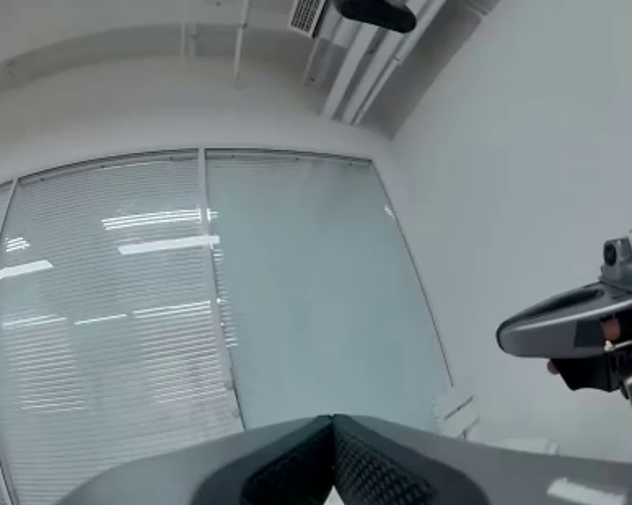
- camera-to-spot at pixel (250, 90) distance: 1.7 meters
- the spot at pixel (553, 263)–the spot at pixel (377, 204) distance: 1.0 meters
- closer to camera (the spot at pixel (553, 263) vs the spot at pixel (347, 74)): the spot at pixel (553, 263)
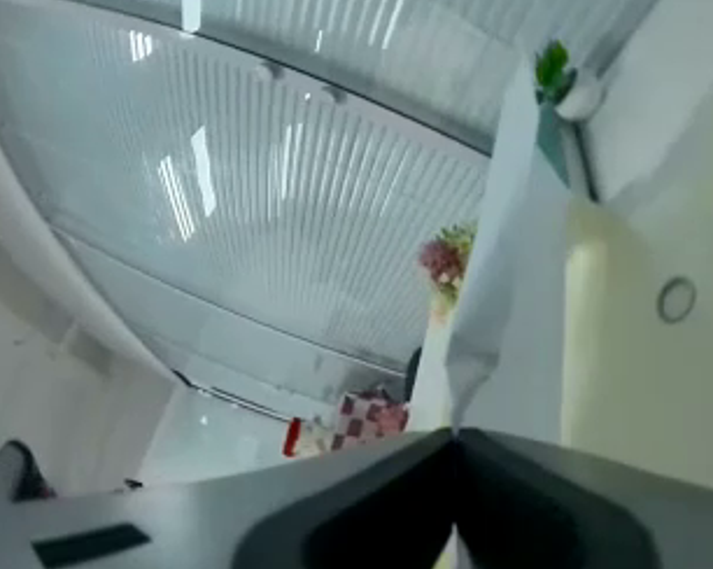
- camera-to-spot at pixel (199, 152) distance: 0.7 meters
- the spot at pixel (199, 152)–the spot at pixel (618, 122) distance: 0.8 meters
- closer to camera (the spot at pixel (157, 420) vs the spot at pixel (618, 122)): the spot at pixel (618, 122)
